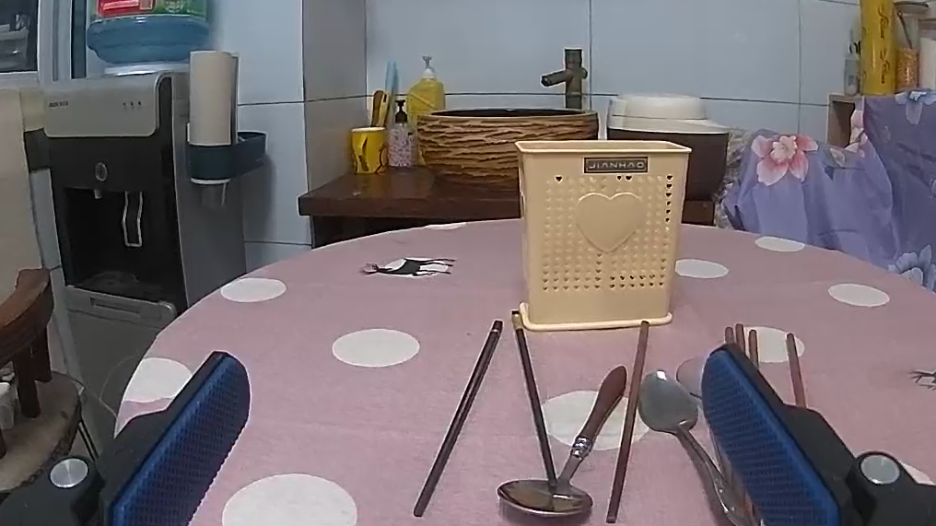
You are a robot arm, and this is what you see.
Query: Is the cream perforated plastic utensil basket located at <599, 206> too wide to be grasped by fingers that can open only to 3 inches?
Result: Yes.
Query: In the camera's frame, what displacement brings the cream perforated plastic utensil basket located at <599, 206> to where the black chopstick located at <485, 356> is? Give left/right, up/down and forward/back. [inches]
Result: 3.6 inches left / 4.5 inches down / 1.1 inches back.
